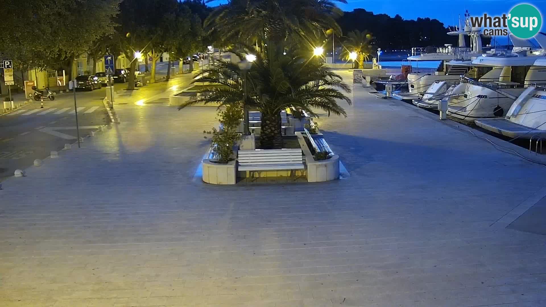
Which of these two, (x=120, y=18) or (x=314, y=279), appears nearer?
(x=314, y=279)

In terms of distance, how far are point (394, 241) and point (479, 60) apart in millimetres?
24430

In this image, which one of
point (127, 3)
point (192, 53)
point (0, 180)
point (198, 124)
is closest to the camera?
point (0, 180)

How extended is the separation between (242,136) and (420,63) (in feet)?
199

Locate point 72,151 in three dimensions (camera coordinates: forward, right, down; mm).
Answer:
(14828, -5497, -51)

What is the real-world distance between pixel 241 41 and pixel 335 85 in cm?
1913

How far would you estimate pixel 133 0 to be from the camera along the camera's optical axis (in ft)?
127

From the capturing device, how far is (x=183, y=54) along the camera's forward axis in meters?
48.1

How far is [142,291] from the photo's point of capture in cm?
605

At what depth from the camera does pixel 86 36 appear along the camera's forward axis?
62.6 feet

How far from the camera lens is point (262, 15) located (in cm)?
2900

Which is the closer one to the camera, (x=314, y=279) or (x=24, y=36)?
(x=314, y=279)

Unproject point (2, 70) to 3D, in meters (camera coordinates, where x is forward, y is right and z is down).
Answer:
(28.47, -14.18, -4.38)

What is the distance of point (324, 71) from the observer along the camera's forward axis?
13.3 m

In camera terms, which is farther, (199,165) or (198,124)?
(198,124)

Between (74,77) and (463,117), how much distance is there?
3226 centimetres

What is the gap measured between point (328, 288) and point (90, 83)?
36.5m

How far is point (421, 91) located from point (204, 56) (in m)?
48.3

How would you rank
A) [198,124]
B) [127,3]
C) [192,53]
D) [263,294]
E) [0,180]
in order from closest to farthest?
[263,294]
[0,180]
[198,124]
[127,3]
[192,53]

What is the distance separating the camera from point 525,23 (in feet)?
108

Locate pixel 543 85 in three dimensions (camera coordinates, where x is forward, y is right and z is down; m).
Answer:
(24.34, 12.13, -3.05)

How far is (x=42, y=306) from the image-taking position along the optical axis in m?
5.73

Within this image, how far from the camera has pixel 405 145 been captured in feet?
49.9
